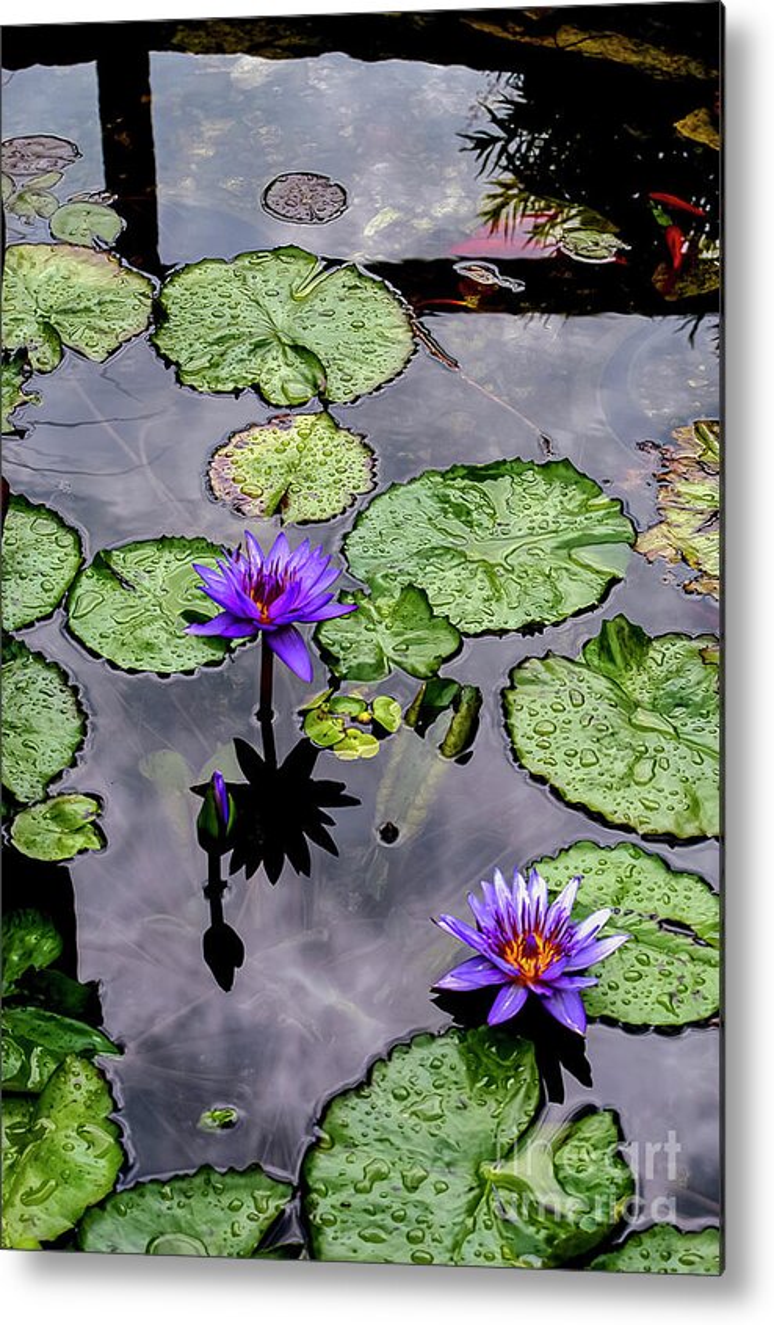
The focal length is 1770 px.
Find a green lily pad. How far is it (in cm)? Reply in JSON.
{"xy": [459, 1162], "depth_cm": 132.2}
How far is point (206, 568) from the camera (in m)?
1.372
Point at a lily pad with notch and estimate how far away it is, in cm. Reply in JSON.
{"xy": [495, 541], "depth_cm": 135.6}
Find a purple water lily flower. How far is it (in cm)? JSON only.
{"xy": [530, 949], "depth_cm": 132.8}
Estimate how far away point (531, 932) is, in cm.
133.0
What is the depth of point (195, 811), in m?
1.363
